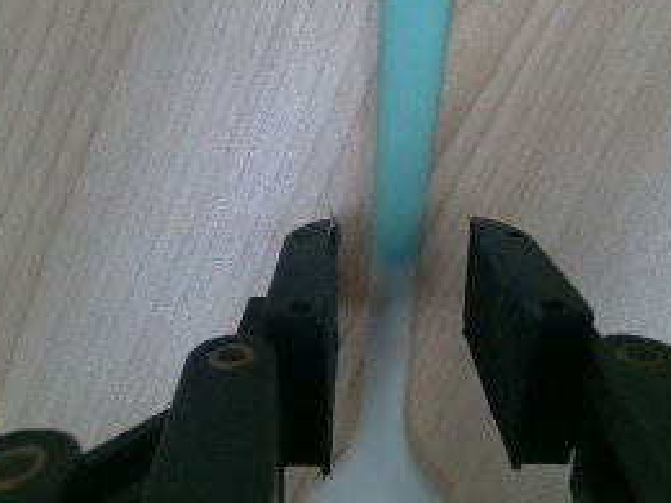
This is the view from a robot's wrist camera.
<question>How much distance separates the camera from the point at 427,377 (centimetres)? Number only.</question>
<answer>12.2</answer>
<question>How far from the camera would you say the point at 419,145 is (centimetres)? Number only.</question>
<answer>11.2</answer>
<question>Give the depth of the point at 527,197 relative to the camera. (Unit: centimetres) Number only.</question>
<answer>11.4</answer>
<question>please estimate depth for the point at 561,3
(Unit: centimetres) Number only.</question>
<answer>10.6</answer>
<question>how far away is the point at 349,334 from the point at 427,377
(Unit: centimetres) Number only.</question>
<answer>1.9</answer>
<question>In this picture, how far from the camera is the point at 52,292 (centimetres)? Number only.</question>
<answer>12.4</answer>
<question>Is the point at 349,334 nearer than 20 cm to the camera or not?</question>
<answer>yes</answer>
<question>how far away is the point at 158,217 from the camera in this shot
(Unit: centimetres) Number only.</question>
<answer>12.0</answer>
